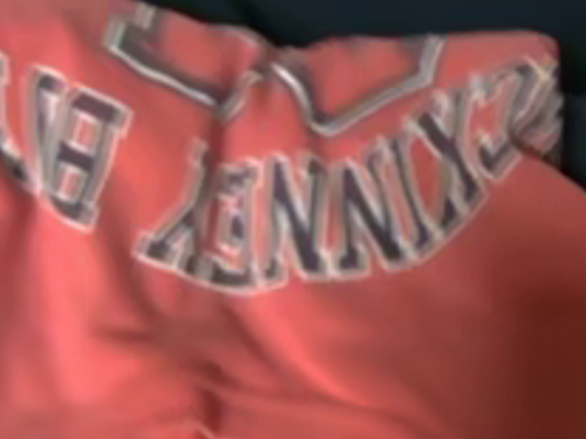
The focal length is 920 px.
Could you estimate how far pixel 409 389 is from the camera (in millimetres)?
272

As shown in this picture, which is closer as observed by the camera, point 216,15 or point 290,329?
point 290,329

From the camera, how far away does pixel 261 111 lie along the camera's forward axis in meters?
0.329

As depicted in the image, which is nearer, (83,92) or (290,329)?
(290,329)

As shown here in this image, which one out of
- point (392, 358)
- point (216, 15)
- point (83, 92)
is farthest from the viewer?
point (216, 15)

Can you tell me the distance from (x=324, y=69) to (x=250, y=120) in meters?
0.032

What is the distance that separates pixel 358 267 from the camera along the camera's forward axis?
0.303 meters

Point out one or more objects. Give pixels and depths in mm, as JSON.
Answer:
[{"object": "red-orange t-shirt", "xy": [267, 378], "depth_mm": 292}]

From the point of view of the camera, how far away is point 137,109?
0.318 metres

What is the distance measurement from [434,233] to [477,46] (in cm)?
6.5

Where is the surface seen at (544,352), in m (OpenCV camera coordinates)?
(0.074, 0.039, 0.263)

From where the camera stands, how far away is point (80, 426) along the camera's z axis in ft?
0.939

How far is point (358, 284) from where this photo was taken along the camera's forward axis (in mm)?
300

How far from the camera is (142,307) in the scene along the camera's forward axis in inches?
11.73

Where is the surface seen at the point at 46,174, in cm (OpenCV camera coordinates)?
(-7.6, -1.4, 32.0)

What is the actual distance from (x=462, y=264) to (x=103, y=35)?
0.475 feet

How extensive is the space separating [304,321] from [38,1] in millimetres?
141

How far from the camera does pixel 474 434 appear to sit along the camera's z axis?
0.844ft
